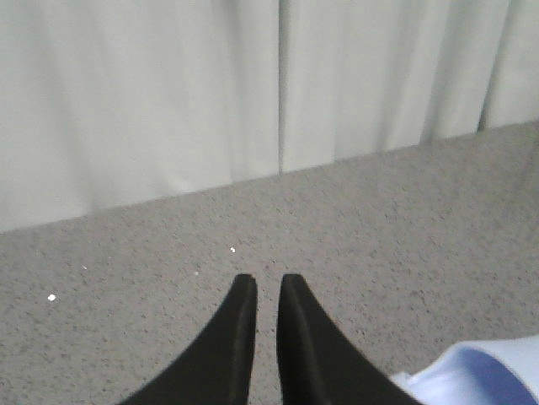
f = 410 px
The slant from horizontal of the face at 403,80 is 89°.
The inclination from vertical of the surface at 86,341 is 90°.
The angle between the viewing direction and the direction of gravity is 52°.
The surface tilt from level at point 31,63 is 89°.
